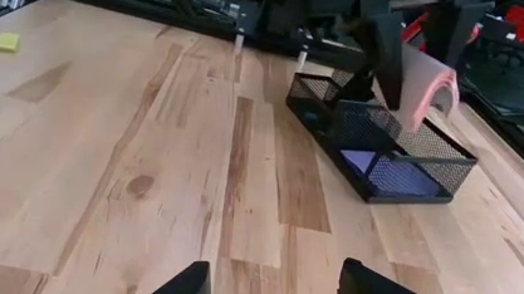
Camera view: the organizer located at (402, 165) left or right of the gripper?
Right
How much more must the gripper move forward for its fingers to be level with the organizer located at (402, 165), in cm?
About 28.4cm
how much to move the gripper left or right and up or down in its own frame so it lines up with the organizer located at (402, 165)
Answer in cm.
Right by 14.3cm and down by 4.3cm
